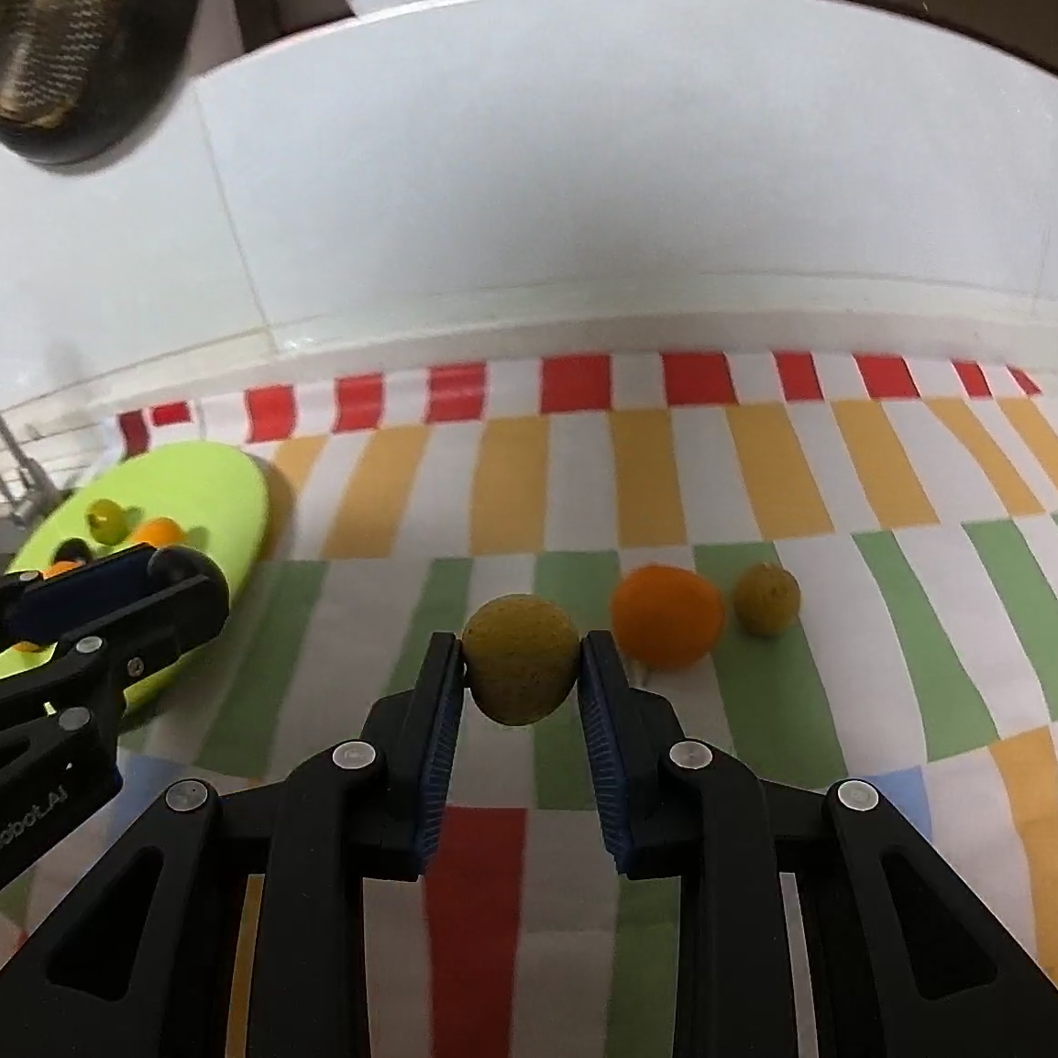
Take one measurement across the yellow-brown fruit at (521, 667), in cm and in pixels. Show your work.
Physical size: about 2.9 cm
Endpoints: (521, 594), (521, 726)
Size in the image = 726 - 594 = 132 px
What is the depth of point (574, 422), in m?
0.322
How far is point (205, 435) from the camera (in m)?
0.373
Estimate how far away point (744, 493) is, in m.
0.260
